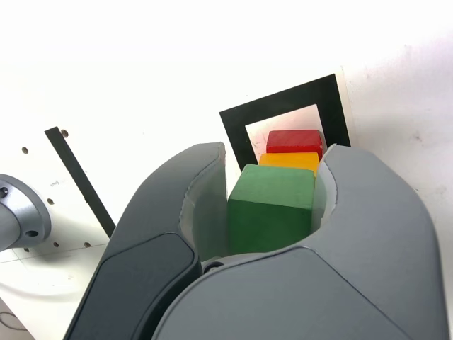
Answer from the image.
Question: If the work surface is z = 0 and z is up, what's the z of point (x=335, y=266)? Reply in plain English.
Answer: Its height is 0.186 m.

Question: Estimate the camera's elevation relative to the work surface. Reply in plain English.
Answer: It's 0.234 m up.

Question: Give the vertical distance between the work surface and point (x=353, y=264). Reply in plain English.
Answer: Its height is 0.185 m.

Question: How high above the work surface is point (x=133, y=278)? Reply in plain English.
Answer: Its height is 0.192 m.

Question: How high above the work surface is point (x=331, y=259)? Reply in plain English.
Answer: It's 0.184 m up.

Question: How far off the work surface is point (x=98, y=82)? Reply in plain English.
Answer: Its height is 0.000 m.

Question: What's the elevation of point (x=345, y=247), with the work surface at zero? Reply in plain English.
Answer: It's 0.180 m up.

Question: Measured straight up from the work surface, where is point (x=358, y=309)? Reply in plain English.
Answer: Its height is 0.194 m.

